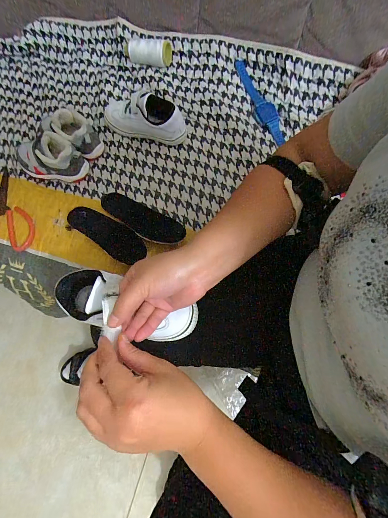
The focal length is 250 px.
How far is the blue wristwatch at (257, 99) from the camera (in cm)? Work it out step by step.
Edges: (240, 60), (282, 144)
Physical size across the line of sight ≈ 21.3 cm
Size in pixels = √((282 − 240)² + (144 − 60)²) = 94 px
Depth = focal length × physical size / size in pixels = 250 × 21.3 / 94 = 56.6 cm
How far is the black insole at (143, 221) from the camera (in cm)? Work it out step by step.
Edges: (100, 199), (183, 239)
Physical size across the line of sight ≈ 17.9 cm
Size in pixels = √((183 − 100)² + (239 − 199)²) = 92 px
Depth = focal length × physical size / size in pixels = 250 × 17.9 / 92 = 48.6 cm
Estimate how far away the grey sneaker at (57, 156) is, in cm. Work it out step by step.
Edges: (17, 161), (88, 162)
Physical size across the line of sight ≈ 14.6 cm
Size in pixels = √((88 − 17)² + (162 − 161)²) = 71 px
Depth = focal length × physical size / size in pixels = 250 × 14.6 / 71 = 51.4 cm
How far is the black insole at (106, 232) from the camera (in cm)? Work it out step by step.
Edges: (72, 209), (143, 258)
Physical size across the line of sight ≈ 16.4 cm
Size in pixels = √((143 − 72)² + (258 − 209)²) = 86 px
Depth = focal length × physical size / size in pixels = 250 × 16.4 / 86 = 47.7 cm
